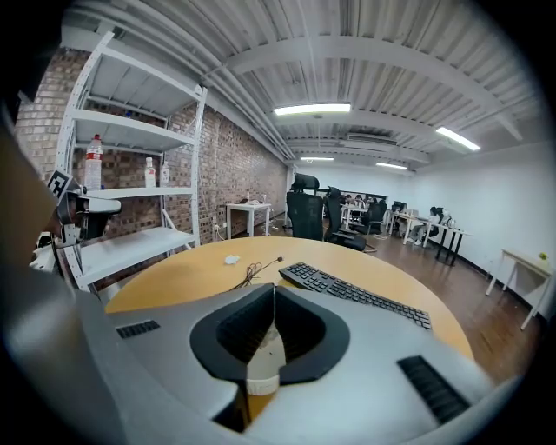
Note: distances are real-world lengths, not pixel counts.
Between the spot at pixel [165, 166] and the spot at pixel [224, 277], the distance is 3.4 ft.
Between the spot at pixel [321, 103] and the spot at pixel [228, 189], the distance is 6.7 ft.
Between the spot at pixel [303, 242] and the spot at pixel [308, 140], the distance is 13.5 ft.
The spot at pixel [308, 140] and the spot at pixel [321, 103] differ in depth, and the closer of them is the spot at pixel [321, 103].
